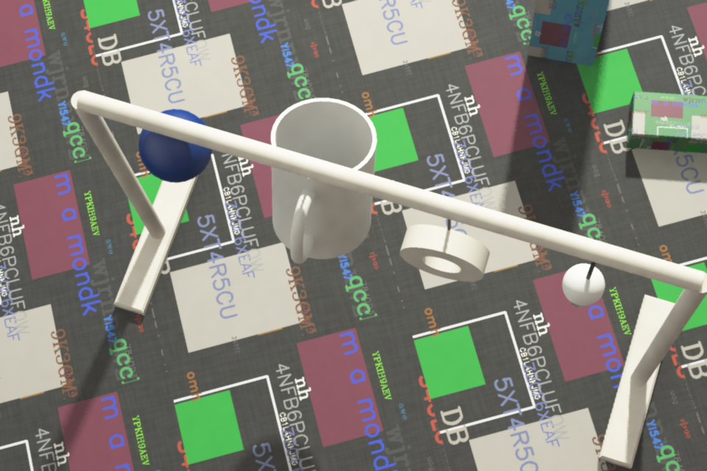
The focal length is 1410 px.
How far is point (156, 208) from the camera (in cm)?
137.2
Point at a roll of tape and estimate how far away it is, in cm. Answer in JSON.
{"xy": [445, 252], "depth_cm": 106.1}
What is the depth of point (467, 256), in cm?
106.6
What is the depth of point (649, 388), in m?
1.291
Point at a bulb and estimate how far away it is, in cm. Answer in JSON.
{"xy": [582, 286], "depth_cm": 106.7}
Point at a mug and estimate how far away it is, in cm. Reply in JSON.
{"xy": [314, 200], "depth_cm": 108.1}
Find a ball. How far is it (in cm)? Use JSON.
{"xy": [173, 152], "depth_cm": 106.3}
